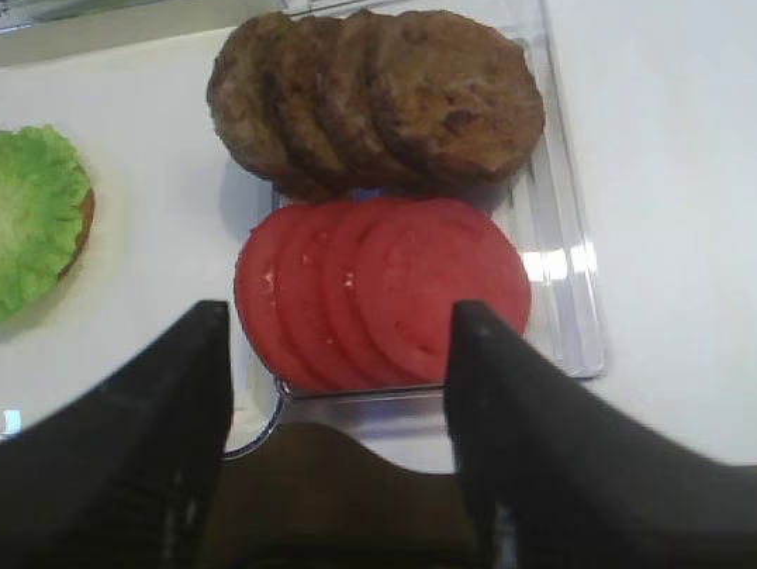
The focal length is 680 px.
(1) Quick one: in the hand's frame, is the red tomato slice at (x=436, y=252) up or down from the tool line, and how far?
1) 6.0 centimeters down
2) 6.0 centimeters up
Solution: 1
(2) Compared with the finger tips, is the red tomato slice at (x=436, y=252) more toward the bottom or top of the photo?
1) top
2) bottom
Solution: 1
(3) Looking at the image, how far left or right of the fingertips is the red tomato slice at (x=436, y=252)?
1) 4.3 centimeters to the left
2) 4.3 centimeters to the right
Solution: 2
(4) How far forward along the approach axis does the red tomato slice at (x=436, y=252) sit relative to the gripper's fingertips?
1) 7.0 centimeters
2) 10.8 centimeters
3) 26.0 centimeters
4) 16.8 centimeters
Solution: 4
